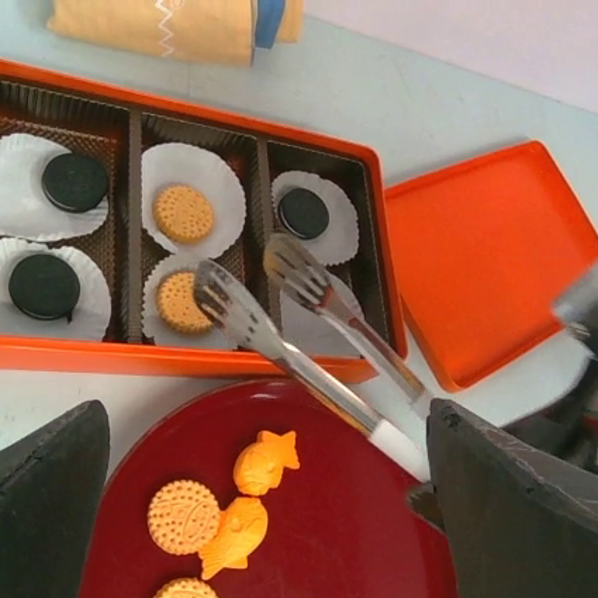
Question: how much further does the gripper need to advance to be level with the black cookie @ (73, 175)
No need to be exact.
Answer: 30 centimeters

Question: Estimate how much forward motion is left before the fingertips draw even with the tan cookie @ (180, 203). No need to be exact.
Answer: 31 centimeters

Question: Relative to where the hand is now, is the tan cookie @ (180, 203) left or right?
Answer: Left

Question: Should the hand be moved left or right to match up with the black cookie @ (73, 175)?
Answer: Left

